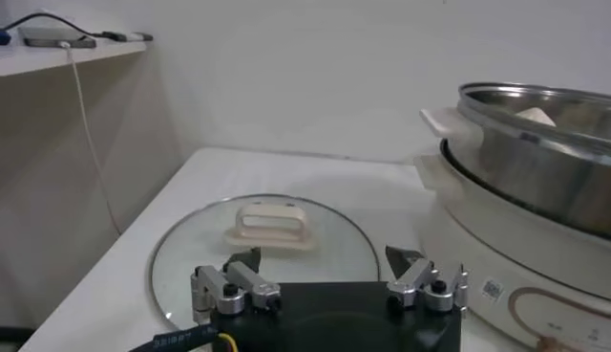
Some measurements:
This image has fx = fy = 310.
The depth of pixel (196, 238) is 420 millimeters.
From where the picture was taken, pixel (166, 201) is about 496 millimeters away.
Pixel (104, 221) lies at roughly 796 millimeters from the camera.
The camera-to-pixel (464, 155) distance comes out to 334 millimeters.
